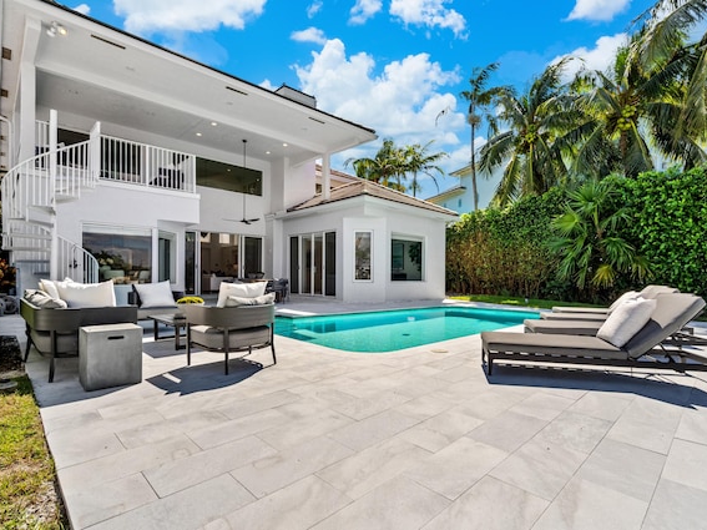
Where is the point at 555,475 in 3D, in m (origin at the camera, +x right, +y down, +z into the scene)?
(1.21, 1.26, 2.31)

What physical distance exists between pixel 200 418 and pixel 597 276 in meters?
11.1

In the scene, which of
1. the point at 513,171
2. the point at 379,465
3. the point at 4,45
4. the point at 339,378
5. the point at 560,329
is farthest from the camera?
the point at 513,171

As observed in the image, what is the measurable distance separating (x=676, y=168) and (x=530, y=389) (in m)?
9.69

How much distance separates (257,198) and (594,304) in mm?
12560

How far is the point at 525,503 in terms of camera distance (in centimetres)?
204

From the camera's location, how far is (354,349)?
21.4 feet

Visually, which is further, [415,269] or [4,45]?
[415,269]

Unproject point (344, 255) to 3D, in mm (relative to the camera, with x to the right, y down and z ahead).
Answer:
(-280, -336, 12933)

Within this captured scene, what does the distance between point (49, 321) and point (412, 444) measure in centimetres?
421

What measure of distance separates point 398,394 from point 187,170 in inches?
404

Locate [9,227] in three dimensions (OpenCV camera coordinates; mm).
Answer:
(-7859, -859, 9103)

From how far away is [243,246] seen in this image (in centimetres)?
1573

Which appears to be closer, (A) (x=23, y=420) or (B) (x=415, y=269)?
(A) (x=23, y=420)

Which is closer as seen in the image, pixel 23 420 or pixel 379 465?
pixel 379 465

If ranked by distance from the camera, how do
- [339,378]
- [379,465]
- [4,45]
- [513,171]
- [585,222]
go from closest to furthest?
1. [379,465]
2. [339,378]
3. [4,45]
4. [585,222]
5. [513,171]

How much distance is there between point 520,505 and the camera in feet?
6.62

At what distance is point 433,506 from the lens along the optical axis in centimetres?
202

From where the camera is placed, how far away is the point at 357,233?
13047 millimetres

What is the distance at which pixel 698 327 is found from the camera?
25.9ft

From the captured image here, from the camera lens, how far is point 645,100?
1281 cm

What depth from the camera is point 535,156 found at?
1596cm

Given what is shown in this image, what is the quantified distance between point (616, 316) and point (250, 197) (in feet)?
45.1
